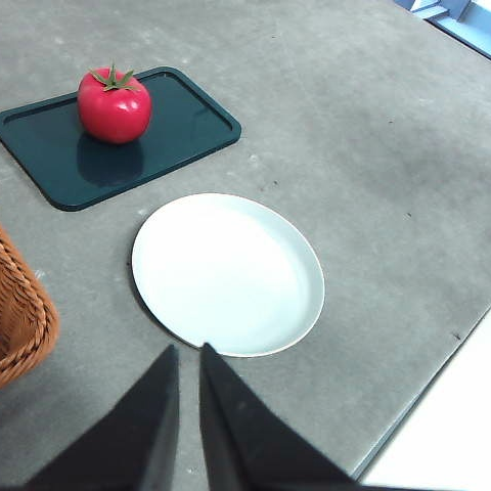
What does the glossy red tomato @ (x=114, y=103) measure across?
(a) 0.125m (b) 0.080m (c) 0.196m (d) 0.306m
b

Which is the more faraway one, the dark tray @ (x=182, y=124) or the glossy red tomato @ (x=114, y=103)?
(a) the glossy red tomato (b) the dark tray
b

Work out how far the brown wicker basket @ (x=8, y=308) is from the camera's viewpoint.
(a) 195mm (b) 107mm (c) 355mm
c

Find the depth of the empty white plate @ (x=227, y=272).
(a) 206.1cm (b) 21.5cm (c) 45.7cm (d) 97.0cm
c

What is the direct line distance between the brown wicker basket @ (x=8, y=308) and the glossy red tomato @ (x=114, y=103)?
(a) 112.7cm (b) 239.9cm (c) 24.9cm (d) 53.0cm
c

